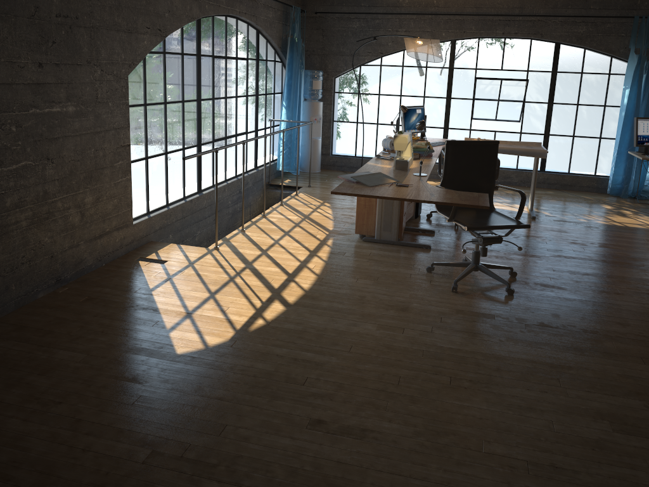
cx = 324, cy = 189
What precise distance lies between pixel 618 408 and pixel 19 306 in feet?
10.9

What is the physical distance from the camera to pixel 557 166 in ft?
55.2

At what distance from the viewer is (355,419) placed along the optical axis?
243cm

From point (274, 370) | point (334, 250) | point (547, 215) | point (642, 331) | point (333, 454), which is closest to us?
point (333, 454)

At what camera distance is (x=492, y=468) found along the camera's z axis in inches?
85.1

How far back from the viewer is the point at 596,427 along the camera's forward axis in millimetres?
2443

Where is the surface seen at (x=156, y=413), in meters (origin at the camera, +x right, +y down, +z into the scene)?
(-0.73, 0.97, 2.42)

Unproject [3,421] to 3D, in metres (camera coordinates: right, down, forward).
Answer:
(-1.33, 0.97, 2.33)

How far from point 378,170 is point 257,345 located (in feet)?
5.97

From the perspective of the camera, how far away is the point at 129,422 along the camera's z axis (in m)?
2.35

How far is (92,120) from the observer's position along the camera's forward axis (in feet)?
12.7

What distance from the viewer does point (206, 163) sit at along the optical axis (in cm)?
1978

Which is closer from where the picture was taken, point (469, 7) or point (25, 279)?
point (25, 279)

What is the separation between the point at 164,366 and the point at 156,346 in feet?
0.74

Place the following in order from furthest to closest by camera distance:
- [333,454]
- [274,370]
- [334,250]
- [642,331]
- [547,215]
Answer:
[547,215] > [334,250] > [642,331] > [274,370] > [333,454]

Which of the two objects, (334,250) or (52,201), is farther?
(334,250)

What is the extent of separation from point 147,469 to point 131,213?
2.66m

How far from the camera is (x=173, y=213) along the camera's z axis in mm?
5083

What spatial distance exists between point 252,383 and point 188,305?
101cm

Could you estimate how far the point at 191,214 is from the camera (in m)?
5.43

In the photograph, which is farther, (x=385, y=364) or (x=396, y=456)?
(x=385, y=364)

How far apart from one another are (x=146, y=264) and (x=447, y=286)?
7.33 feet

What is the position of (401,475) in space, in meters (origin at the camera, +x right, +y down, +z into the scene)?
(0.29, 1.08, 2.11)
